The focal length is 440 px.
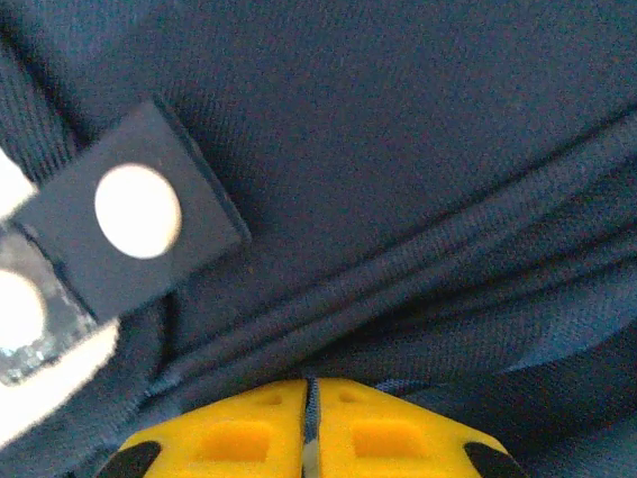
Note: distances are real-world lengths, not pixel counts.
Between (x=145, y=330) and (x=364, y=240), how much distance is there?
0.05 meters

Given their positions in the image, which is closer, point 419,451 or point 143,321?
point 419,451

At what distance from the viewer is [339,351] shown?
9.1 cm

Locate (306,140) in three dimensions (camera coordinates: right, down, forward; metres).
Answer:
(-0.002, -0.019, 0.083)

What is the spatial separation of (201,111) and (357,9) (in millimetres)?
34

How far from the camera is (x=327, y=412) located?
0.07 meters

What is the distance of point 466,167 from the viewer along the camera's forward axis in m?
0.08

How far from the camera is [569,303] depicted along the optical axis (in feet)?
0.28

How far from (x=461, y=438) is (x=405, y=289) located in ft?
0.09

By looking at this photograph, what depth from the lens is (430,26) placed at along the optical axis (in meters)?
0.08

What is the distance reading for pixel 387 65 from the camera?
80 millimetres

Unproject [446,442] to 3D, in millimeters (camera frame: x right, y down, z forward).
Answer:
(19, 30, 65)

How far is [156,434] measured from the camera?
0.07m

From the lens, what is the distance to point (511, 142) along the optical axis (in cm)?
8.3

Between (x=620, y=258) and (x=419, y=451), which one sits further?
(x=620, y=258)

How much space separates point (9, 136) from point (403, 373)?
0.09 metres

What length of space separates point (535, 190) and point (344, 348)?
0.05m

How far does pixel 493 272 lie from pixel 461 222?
1.5 cm

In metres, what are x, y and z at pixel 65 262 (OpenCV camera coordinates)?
(-0.047, 0.004, 0.080)

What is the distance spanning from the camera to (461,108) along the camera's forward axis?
0.08 metres
